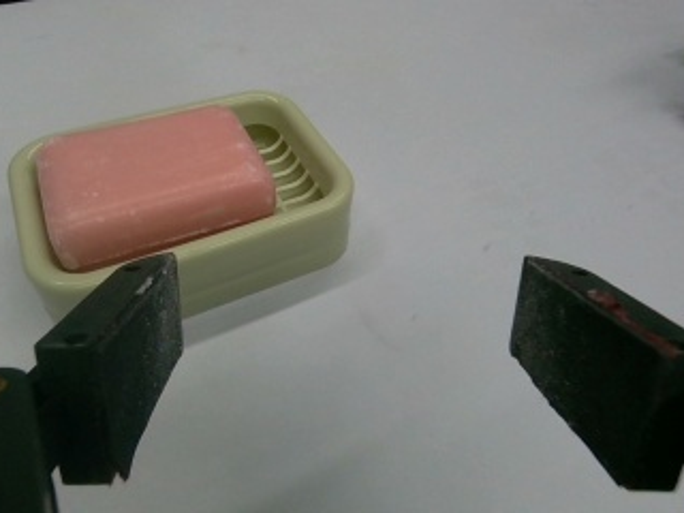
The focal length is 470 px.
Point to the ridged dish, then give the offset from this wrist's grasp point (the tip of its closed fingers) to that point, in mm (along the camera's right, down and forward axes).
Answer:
(325,210), offset (-6, -25, 59)

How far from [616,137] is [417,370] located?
8.07 inches

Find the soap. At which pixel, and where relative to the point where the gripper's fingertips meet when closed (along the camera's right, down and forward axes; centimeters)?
[152,182], offset (-6.4, -3.3, 3.9)

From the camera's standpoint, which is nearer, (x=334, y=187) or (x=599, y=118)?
(x=334, y=187)

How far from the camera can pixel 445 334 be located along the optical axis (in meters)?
0.18

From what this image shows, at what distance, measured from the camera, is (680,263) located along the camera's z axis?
225mm

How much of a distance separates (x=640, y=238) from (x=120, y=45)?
31.3 cm

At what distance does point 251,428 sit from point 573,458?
10.8 cm

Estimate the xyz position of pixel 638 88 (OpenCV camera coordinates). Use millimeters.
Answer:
(195, -111, 324)

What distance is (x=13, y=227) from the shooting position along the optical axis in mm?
187

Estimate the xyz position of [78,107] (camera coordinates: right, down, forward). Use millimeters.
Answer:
(-144, -81, 241)

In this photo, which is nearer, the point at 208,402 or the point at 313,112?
the point at 208,402

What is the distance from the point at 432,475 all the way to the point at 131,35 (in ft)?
1.01

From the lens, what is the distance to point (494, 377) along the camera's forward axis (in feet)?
0.58

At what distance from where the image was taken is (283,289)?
0.611ft

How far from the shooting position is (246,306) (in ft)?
0.59

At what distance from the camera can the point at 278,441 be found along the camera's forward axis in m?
0.15

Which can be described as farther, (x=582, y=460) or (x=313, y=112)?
(x=313, y=112)

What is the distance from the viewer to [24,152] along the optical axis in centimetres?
17.0
